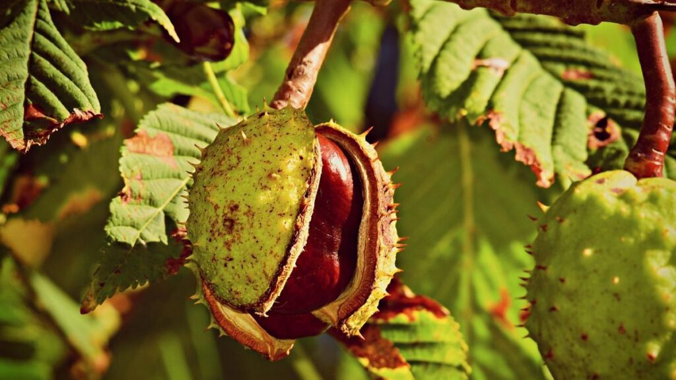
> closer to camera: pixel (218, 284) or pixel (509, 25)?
Weighing pixel (218, 284) against pixel (509, 25) for camera distance, the nearer is pixel (218, 284).
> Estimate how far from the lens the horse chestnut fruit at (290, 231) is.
In this image, the depth of the horse chestnut fruit at (290, 231) is roughly 245 millimeters.
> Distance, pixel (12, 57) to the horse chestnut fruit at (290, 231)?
The segment joining pixel (12, 57) and the horse chestnut fruit at (290, 231) has a length of 78 millimeters.
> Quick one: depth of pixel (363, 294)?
From the lens, pixel (363, 294) is about 264 millimeters away.
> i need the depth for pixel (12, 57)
The camera is separated from pixel (12, 57) by 254 millimeters.
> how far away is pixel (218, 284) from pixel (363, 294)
The actual distance between pixel (363, 294) and pixel (218, 284) is close to 38 millimeters.
